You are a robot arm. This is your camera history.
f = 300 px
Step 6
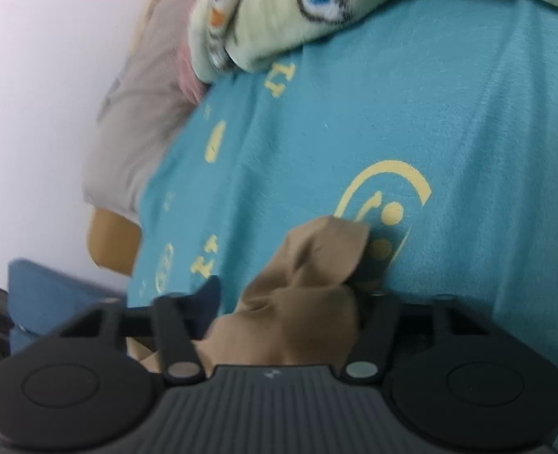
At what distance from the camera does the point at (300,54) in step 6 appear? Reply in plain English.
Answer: Seen from the camera, the point at (300,54) in step 6 lies at a depth of 254 millimeters.
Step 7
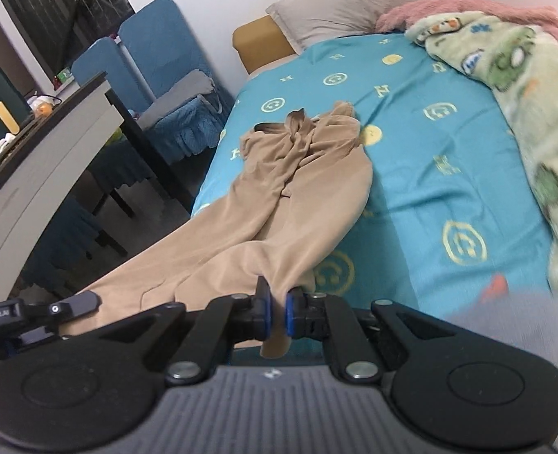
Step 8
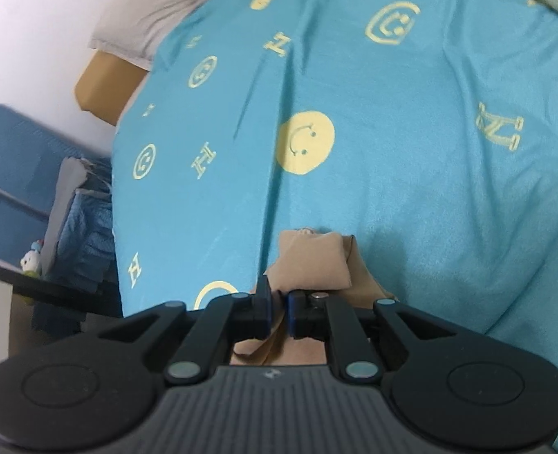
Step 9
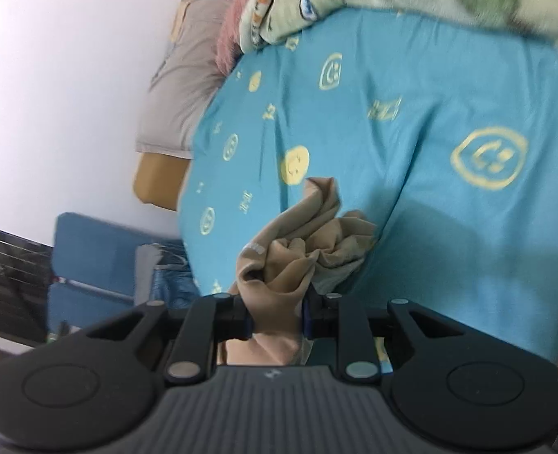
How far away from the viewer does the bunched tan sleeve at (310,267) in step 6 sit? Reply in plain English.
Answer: The range from the camera to the bunched tan sleeve at (310,267) in step 6 is 115 millimeters.
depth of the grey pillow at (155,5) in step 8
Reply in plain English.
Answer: In camera coordinates, the grey pillow at (155,5) in step 8 has a depth of 640 millimeters.
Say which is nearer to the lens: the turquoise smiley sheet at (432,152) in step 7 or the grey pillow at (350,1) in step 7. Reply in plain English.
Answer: From the camera's viewpoint, the closer of the turquoise smiley sheet at (432,152) in step 7 and the grey pillow at (350,1) in step 7 is the turquoise smiley sheet.
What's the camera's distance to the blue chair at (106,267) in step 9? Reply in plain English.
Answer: From the lens, the blue chair at (106,267) in step 9 is about 1335 millimeters away.
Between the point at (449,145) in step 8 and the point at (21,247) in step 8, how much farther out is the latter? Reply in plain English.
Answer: Behind the point at (449,145) in step 8, at a greater camera distance, sits the point at (21,247) in step 8, by 872 millimeters.
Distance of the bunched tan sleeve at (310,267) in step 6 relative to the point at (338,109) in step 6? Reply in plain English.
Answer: The vector from the point at (338,109) in step 6 to the bunched tan sleeve at (310,267) in step 6 has a length of 122 millimeters.
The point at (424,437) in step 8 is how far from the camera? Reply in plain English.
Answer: Along the camera's viewing axis, the point at (424,437) in step 8 is 38 millimeters out.
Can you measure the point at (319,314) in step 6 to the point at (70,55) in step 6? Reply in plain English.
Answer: In the real scene, the point at (319,314) in step 6 and the point at (70,55) in step 6 are separated by 1063 millimeters, point to point.
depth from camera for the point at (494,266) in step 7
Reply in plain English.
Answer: The range from the camera to the point at (494,266) in step 7 is 320 millimeters.
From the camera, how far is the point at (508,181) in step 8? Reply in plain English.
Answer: Measured from the camera, the point at (508,181) in step 8 is 162 millimeters away.
